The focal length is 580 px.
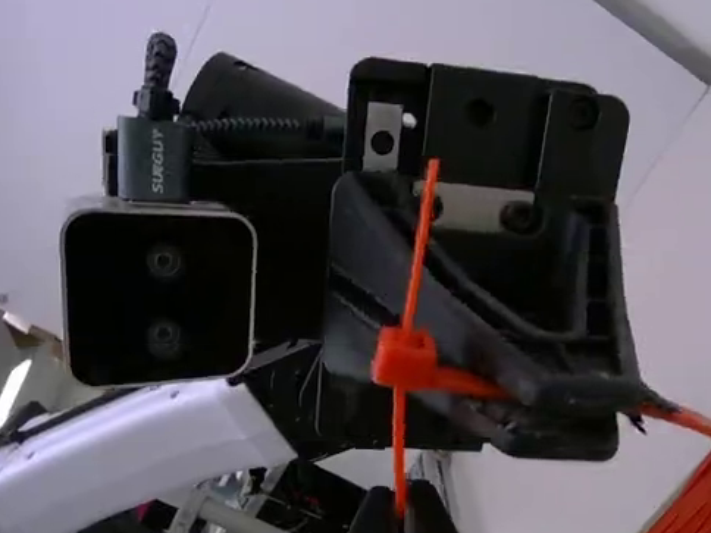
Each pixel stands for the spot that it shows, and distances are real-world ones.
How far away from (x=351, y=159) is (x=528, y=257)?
5.2 cm

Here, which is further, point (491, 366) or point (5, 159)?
point (5, 159)

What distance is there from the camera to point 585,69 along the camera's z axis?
2.432ft

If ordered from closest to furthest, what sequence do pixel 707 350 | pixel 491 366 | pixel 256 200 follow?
pixel 491 366 < pixel 256 200 < pixel 707 350

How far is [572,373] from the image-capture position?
0.238 feet

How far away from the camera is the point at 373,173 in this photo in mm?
131

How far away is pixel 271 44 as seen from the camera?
0.741m

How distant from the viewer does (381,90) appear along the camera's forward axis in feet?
0.474

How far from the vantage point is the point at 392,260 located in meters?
0.106

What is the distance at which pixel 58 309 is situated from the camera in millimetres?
835

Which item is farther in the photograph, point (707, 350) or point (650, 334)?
point (650, 334)

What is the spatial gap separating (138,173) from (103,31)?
710 millimetres

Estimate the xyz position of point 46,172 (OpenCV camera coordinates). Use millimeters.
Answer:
(-401, -121, 787)

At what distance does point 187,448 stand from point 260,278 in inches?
5.98

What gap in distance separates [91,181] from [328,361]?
738 mm

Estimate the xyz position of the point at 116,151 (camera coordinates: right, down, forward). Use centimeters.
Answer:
(-5.8, -2.8, 14.7)

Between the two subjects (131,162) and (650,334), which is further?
(650,334)

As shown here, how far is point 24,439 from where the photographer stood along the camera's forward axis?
320mm

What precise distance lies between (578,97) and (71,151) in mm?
778

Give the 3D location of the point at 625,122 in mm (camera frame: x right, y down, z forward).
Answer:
(63, -33, 131)

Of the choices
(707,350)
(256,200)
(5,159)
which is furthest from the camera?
(5,159)

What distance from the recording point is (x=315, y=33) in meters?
0.736

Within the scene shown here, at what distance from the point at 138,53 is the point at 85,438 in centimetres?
59.2
